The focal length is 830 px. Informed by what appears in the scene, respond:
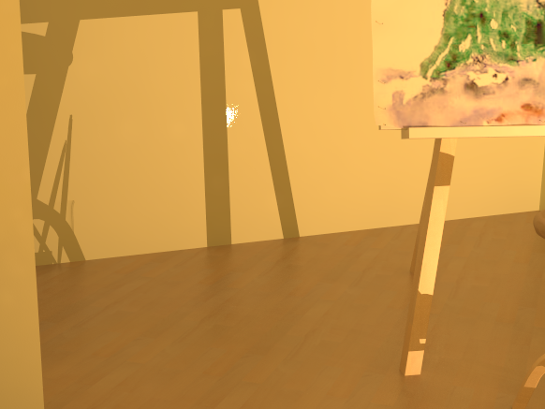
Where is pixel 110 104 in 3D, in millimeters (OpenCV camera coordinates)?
(-698, -432, 3573)

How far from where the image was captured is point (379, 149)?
4199 millimetres

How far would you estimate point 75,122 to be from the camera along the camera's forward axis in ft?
11.6

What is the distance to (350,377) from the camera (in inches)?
97.9

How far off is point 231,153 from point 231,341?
130cm

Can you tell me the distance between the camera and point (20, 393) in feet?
7.25

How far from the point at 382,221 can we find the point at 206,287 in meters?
1.31

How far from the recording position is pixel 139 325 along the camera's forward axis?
289cm

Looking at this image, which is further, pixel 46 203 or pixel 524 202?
pixel 524 202

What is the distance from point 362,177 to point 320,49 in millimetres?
683

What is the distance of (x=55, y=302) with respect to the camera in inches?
122

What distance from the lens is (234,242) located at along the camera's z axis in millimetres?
3959

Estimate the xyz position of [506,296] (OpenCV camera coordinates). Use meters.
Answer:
(0.91, 0.36, 3.25)

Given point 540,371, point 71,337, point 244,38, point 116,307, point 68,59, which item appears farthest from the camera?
point 244,38

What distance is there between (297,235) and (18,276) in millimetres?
2104

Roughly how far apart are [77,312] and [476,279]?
1.62 m

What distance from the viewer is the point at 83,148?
3560mm

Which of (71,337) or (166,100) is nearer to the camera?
(71,337)

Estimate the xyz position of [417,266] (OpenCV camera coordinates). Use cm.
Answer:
(44, 19, 253)

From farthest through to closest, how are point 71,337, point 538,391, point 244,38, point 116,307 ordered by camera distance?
point 244,38
point 116,307
point 71,337
point 538,391

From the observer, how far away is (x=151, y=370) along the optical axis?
2517 millimetres

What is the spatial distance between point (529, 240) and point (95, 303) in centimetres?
216

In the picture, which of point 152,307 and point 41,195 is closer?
point 152,307
